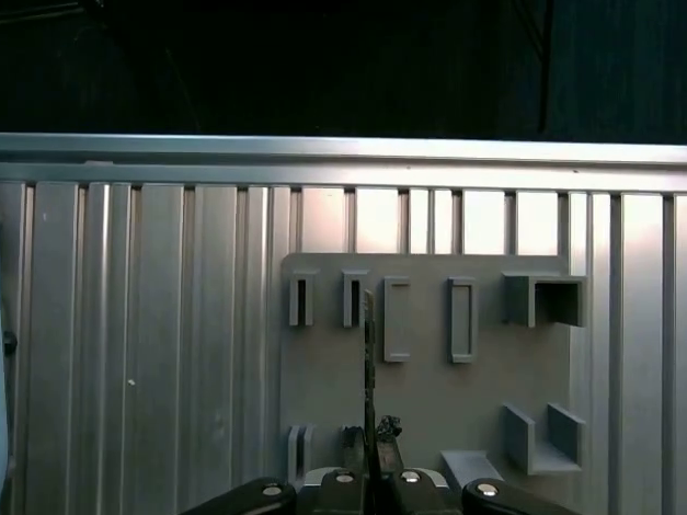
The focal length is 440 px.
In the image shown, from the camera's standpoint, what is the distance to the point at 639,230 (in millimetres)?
323

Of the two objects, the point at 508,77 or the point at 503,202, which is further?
the point at 508,77

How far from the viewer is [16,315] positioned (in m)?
0.310

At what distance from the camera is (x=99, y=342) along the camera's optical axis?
0.313 metres

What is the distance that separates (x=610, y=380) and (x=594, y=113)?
1.026 m

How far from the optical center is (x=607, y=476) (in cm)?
31.6

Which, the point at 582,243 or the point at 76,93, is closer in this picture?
the point at 582,243

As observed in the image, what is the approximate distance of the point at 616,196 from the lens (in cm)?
32.6

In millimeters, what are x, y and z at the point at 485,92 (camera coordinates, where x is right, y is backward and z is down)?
(365, -1119, -423)

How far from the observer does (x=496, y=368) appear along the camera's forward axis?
1.017 feet

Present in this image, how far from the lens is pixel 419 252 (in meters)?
0.319

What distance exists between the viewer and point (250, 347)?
31.4 cm

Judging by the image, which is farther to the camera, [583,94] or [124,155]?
[583,94]

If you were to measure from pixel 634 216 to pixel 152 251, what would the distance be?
1.176ft

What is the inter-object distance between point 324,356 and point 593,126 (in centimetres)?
111.4

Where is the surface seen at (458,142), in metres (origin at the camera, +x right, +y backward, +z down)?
(0.085, -0.323, -0.085)

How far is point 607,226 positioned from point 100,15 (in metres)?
1.324

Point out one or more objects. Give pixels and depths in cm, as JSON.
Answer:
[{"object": "slatted tabletop", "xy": [132, 356], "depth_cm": 31.3}, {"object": "single grey holder plate", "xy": [428, 401], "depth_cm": 30.9}]
